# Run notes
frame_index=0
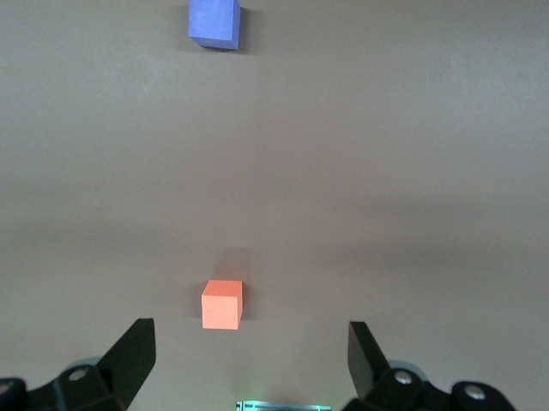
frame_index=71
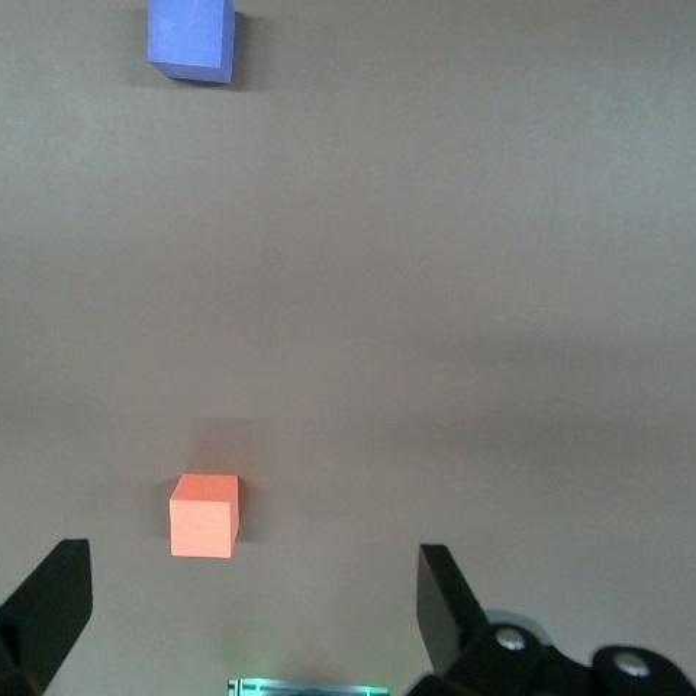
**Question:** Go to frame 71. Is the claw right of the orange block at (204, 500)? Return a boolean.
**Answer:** True

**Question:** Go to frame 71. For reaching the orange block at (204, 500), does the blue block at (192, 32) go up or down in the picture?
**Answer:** Down

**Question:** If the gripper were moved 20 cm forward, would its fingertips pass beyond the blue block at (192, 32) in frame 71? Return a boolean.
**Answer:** False

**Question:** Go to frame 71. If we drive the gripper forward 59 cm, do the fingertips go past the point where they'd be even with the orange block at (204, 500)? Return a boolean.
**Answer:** True

